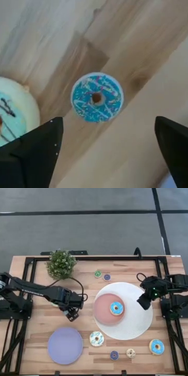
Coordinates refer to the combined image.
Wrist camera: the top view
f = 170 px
forward distance from the fingertips along the gripper's axis to the small teal donut seen at column 96, row 98 - 1.9 inches
side shift to align with the small teal donut seen at column 96, row 98 - left 0.4 inches
